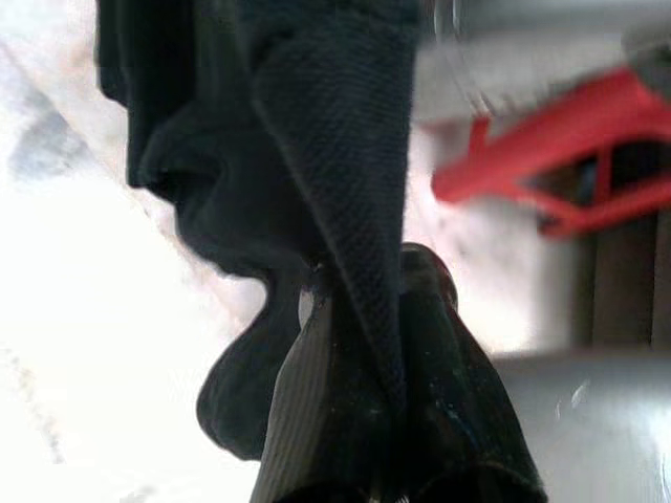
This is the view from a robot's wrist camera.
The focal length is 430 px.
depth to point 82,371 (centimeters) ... 61
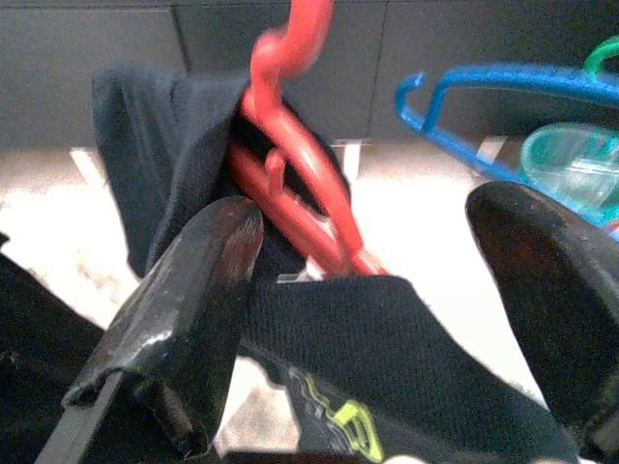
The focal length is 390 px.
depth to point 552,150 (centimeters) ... 84
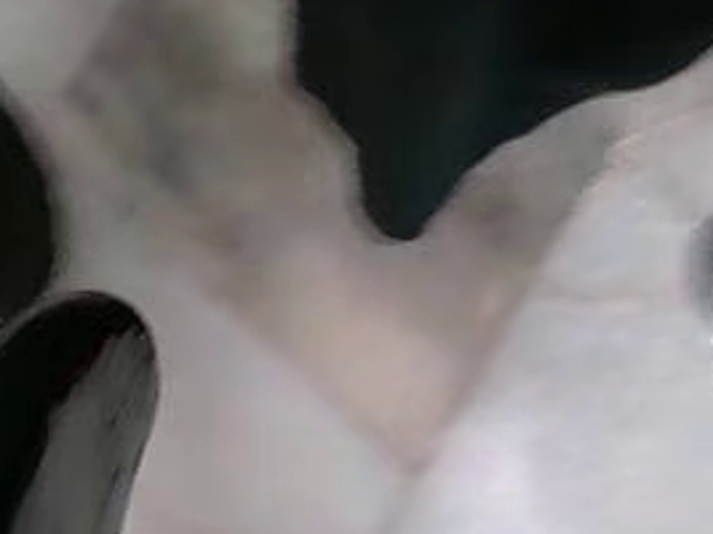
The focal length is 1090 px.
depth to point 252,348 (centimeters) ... 62
